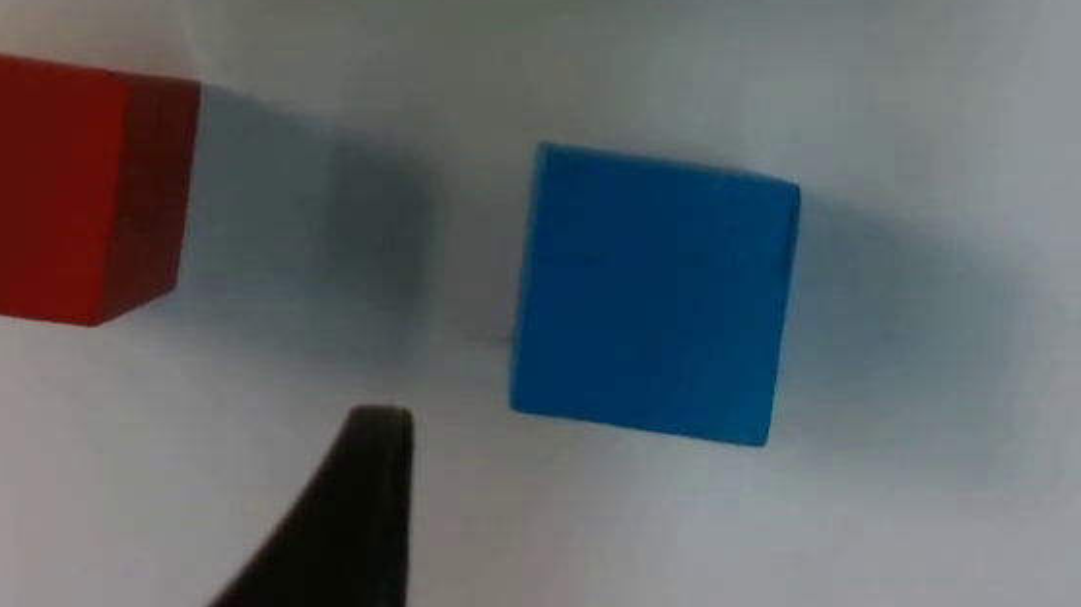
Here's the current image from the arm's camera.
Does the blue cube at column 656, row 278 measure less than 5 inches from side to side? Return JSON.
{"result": true}
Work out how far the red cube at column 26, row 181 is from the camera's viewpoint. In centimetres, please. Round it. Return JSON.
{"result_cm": 23}
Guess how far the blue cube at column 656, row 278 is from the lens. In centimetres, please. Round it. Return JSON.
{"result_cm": 22}
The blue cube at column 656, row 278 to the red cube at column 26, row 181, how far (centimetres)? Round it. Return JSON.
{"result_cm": 12}
